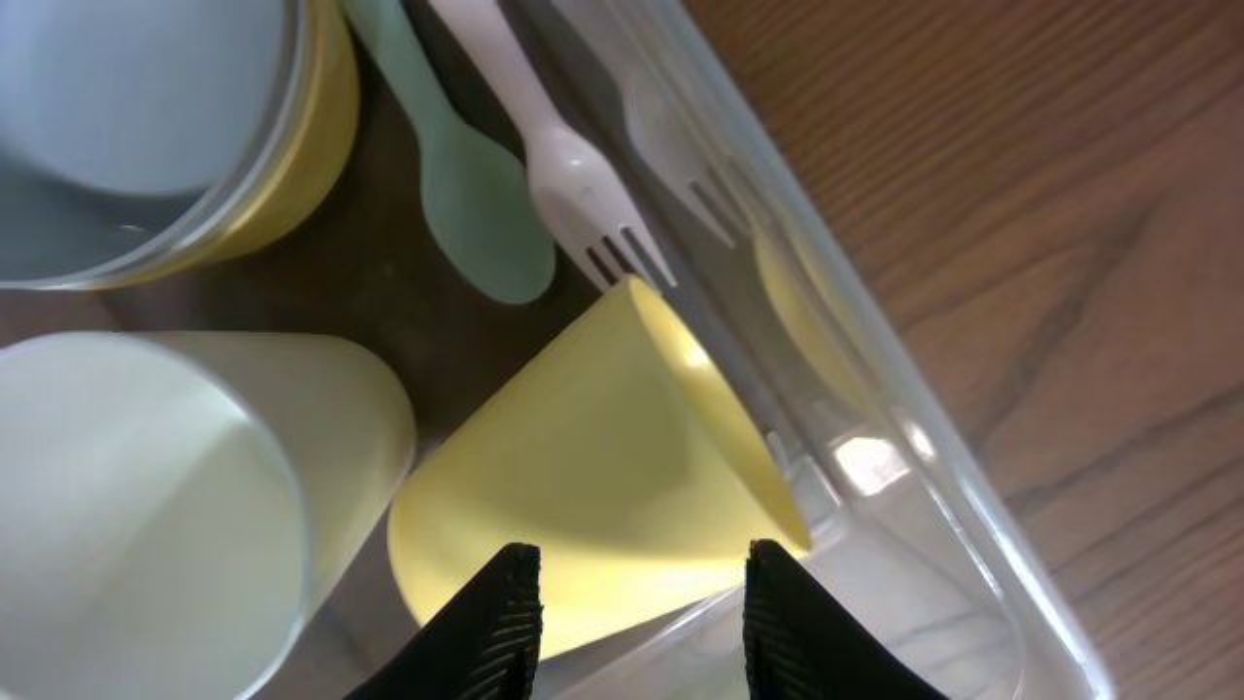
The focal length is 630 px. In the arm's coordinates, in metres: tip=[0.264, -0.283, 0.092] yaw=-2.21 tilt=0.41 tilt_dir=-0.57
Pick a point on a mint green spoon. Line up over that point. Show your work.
Mint green spoon: pixel (490, 234)
Where the gripper would land: (632, 444)
Offset right in the picture ≈ -0.043 m
Offset up in the picture ≈ 0.063 m
Picture right, in the arm's axes = (cos(yaw), sin(yaw)) = (cos(-2.21), sin(-2.21)) = (-0.597, -0.803)
Picture up, in the arm's axes = (-sin(yaw), cos(yaw)) = (0.803, -0.597)
Move = offset right · picture right + offset up · picture up = -0.043 · (-0.597, -0.803) + 0.063 · (0.803, -0.597) = (0.076, -0.003) m
Goal = tip + move = (0.264, -0.283) + (0.076, -0.003) = (0.340, -0.286) m
Length of the move = √(0.076² + (-0.003)²) = 0.076 m
Lined up before the move (within 0.02 m)? 0.076 ≥ 0.02, so no
